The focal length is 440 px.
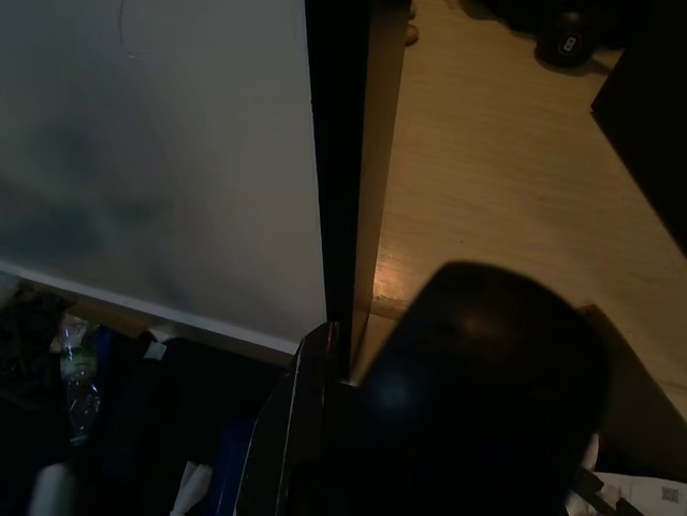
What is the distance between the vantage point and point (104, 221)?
1.484ft

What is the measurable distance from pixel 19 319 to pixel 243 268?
45.7cm

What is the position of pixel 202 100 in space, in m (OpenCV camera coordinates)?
(-0.088, -0.094, 0.268)

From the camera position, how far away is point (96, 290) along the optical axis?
0.664 meters

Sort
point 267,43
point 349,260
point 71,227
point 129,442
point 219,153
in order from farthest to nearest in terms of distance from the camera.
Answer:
1. point 129,442
2. point 71,227
3. point 349,260
4. point 219,153
5. point 267,43

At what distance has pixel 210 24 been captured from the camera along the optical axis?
0.721 ft

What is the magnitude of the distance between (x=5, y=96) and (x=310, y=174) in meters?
0.227

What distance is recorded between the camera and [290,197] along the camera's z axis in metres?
0.336

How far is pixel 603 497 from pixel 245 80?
2.030ft

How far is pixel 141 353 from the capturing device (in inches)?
27.45

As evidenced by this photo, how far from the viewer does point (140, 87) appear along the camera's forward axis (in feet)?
0.897

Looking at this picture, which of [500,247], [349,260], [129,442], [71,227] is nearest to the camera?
[349,260]

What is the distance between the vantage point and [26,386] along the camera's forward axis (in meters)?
0.649

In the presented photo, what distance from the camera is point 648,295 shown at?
798 millimetres

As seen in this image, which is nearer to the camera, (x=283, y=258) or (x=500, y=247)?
(x=283, y=258)

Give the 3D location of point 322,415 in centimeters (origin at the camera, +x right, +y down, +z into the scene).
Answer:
(-0.4, 3.1, 8.3)

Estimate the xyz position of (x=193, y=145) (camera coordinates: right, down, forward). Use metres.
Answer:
(-0.108, -0.076, 0.310)

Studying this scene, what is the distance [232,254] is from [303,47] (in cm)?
26.3

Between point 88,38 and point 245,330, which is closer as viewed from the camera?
point 88,38

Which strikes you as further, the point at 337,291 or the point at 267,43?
the point at 337,291

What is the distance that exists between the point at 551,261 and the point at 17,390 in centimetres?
92.3

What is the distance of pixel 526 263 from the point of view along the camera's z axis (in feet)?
2.695

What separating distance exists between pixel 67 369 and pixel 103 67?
576mm
